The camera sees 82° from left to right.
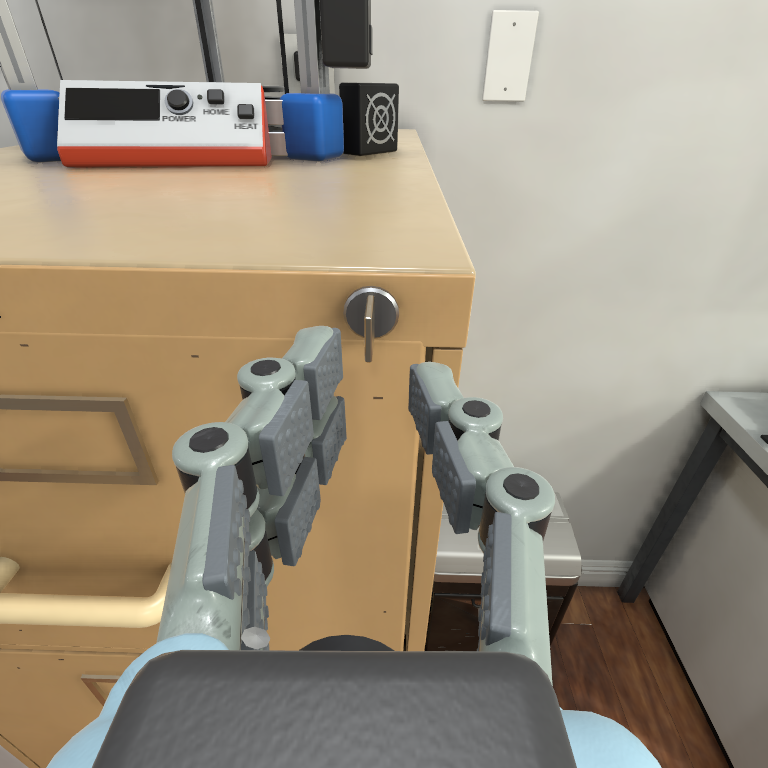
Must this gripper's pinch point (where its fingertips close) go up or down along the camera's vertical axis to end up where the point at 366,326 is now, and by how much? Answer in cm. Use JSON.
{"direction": "up", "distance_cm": 2.6}

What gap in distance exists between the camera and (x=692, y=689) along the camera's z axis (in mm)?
1244

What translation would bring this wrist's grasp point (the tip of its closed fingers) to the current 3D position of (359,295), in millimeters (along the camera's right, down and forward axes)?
(-8, -42, 39)

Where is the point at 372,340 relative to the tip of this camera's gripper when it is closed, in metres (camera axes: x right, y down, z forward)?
(-0.002, -0.022, 0.027)

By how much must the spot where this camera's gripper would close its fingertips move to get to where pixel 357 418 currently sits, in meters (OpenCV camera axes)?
(-0.011, 0.013, 0.079)

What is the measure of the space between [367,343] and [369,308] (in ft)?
0.045

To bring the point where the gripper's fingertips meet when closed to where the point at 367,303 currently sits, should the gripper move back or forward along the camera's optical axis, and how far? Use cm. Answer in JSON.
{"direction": "forward", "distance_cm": 3.0}

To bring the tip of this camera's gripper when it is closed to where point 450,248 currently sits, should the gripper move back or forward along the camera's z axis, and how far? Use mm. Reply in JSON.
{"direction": "forward", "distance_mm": 61}

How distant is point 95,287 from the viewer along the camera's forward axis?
189mm

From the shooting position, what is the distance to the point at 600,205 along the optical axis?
840mm

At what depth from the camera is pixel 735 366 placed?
1029 mm

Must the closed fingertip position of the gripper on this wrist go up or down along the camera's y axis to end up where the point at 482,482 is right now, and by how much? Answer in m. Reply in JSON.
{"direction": "down", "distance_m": 0.018}

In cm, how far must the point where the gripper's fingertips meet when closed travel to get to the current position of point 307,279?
6.9

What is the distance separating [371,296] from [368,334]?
0.021 metres

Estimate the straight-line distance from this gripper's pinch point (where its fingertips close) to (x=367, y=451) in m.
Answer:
0.097

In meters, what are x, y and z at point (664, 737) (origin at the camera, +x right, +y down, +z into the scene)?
(0.730, 0.920, 1.155)

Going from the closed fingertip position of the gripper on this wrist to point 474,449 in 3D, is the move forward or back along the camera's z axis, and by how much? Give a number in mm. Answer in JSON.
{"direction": "back", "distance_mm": 36}

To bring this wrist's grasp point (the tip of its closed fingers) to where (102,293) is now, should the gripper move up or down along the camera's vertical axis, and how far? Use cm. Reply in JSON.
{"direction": "up", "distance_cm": 4.4}

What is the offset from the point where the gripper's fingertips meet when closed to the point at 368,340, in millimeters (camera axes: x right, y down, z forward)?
(-3, -22, 25)
